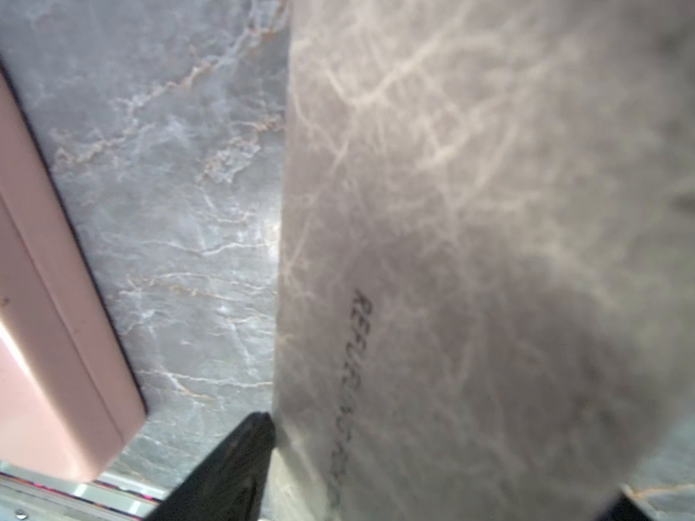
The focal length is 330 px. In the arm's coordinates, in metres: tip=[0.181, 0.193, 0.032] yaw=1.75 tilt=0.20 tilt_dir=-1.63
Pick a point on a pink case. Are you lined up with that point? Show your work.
Pink case: pixel (19, 360)
Going straight down, the gripper lands at: (409, 368)
Offset right in the picture ≈ -0.128 m
Offset up in the picture ≈ 0.004 m
Picture right, in the arm's axes = (cos(yaw), sin(yaw)) = (cos(1.75), sin(1.75)) = (-0.178, 0.984)
Picture up, in the arm's axes = (-sin(yaw), cos(yaw)) = (-0.984, -0.178)
Move = offset right × picture right + offset up × picture up = -0.128 × (-0.178, 0.984) + 0.004 × (-0.984, -0.178) = (0.019, -0.127) m
Goal = tip + move = (0.181, 0.193) + (0.019, -0.127) = (0.200, 0.066) m
Distance to move = √(0.019² + (-0.127)²) = 0.128 m
Lined up (within 0.02 m)? 0.128 ≥ 0.02, so no
